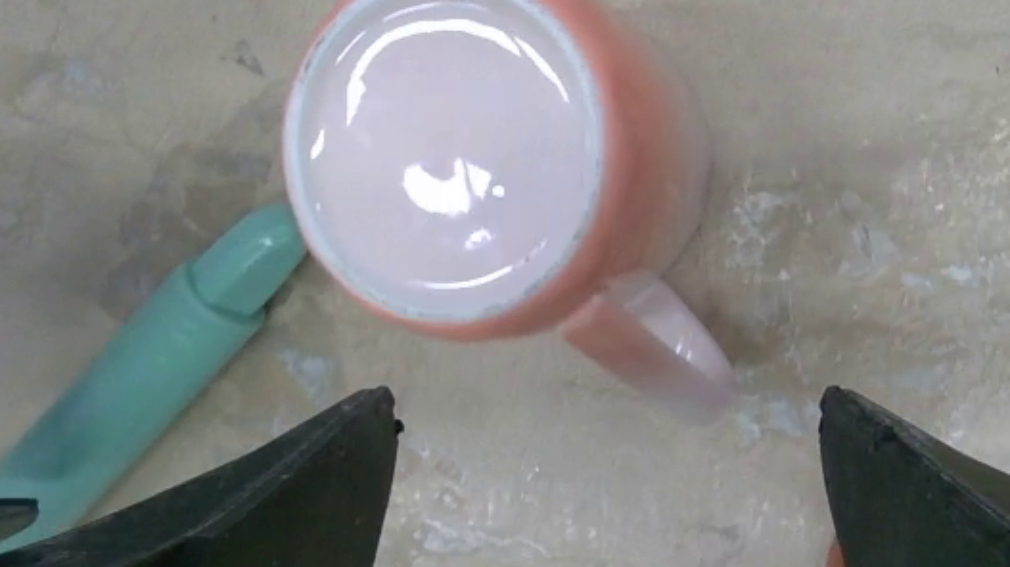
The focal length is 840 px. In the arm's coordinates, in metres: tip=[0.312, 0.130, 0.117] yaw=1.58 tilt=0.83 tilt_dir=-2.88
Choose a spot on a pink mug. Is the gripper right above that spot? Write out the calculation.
Pink mug: pixel (455, 144)
Where the gripper would land: (670, 405)
Gap right in the image ≈ -0.033 m
Gap up in the image ≈ 0.058 m
Image right, in the arm's axes = (cos(yaw), sin(yaw)) = (cos(1.58), sin(1.58)) = (-0.009, 1.000)
Image up, in the arm's axes = (-sin(yaw), cos(yaw)) = (-1.000, -0.009)
Move = gap right × image right + gap up × image up = -0.033 × (-0.009, 1.000) + 0.058 × (-1.000, -0.009) = (-0.058, -0.034) m
Target = tip + move = (0.312, 0.130) + (-0.058, -0.034) = (0.254, 0.096) m
Length of the move = √((-0.058)² + (-0.034)²) = 0.067 m
Lined up (within 0.02 m)? 0.067 ≥ 0.02, so no
